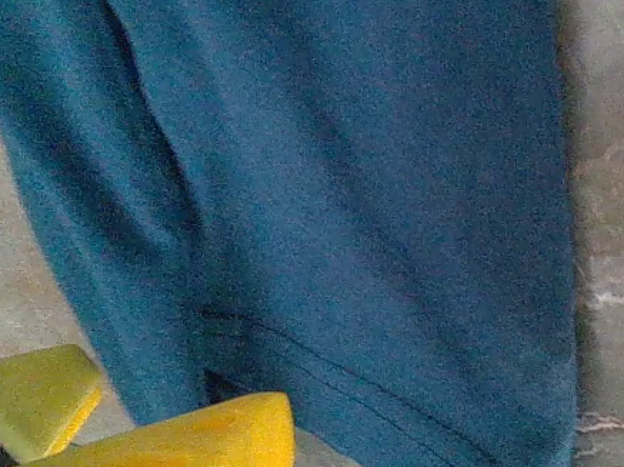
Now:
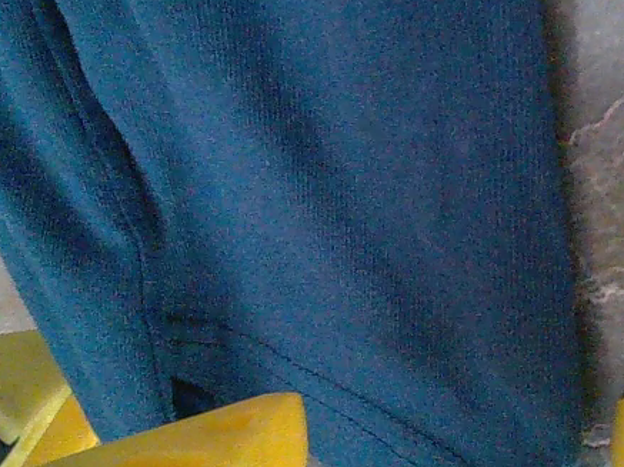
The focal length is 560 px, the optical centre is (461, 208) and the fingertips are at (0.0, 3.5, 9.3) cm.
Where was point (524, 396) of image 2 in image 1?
[529, 385]
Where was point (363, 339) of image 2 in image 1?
[381, 333]
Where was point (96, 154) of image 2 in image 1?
[149, 163]
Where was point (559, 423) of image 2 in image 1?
[555, 410]
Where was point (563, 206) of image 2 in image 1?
[568, 224]
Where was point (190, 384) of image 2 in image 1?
[215, 373]
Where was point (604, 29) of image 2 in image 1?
[607, 86]
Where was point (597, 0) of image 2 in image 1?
[602, 64]
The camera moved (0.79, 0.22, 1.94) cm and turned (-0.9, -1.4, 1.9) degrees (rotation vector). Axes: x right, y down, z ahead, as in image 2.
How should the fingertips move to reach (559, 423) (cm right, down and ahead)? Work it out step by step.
Match in image 1: (555, 410)
Lens distortion: small
Corrected for the turn = (555, 410) rotated by (0.9, 1.4, -1.9) degrees = (575, 398)
Parallax in y = 398 − 423 = -25 px
Pixels from centre = 398 − 208 = 190 px
Depth = (focal length × move down − pixels from centre × move ahead) / parallax = (560 × 0.22 − 190 × 1.94) / (-25) = (123.2 − 368.6) / (-25) = -245.4 / (-25) = 9.8 cm
Right of the camera = (x − centre x) × depth / focal length = (559 − 461) × 9.8 / 560 = 1.7 cm
Down from the camera = (y − centre y) × depth / focal length = (423 − 208) × 9.8 / 560 = 3.8 cm
Offset = (right, down, depth) − fingertips = (1.7, 3.8, 9.8) − (0.0, 3.5, 9.3) = (1.7, 0.3, 0.5) cm
Between the fingers? yes
